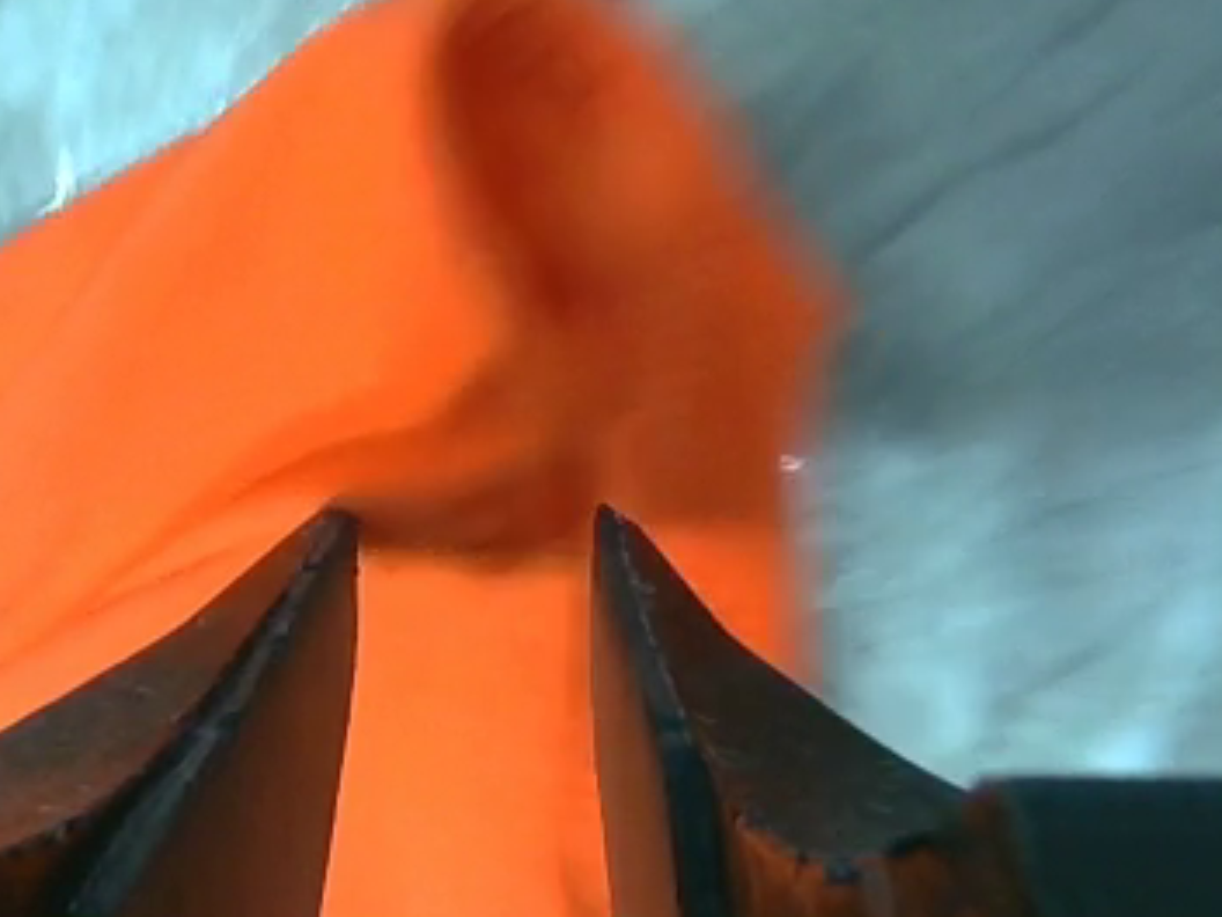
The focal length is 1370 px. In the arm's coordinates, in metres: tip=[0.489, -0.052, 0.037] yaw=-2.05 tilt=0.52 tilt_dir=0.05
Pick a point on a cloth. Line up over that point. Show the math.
Cloth: pixel (470, 283)
Going straight down, the gripper lands at: (504, 491)
Gap right in the image ≈ -0.003 m
Gap up in the image ≈ 0.027 m
Image right, in the arm's axes = (cos(yaw), sin(yaw)) = (cos(-2.05), sin(-2.05)) = (-0.461, -0.887)
Image up, in the arm's axes = (-sin(yaw), cos(yaw)) = (0.887, -0.461)
Move = gap right · image right + gap up · image up = -0.003 · (-0.461, -0.887) + 0.027 · (0.887, -0.461) = (0.025, -0.010) m
Target = tip + move = (0.489, -0.052) + (0.025, -0.010) = (0.514, -0.062) m
Distance to move = √(0.025² + (-0.010)²) = 0.027 m
Lined up to begin with (within 0.02 m)? 0.027 ≥ 0.02, so no
